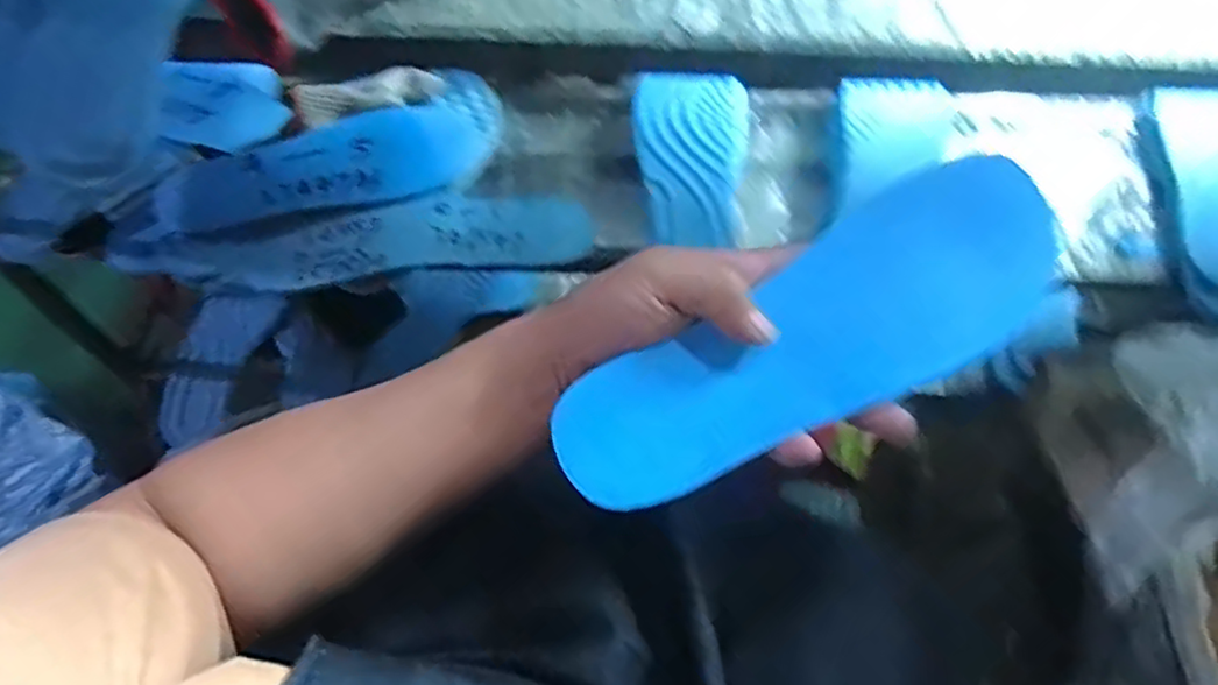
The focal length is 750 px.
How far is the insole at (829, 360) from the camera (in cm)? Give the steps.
Endpoints: (564, 468), (1050, 210)
Actual size ≈ 24.1 cm
Size in pixels = √((1050 − 564)² + (468 − 210)²) = 550 px
Distance = focal length × actual size / size in pixels = 750 × 24.1 / 550 = 32.9 cm
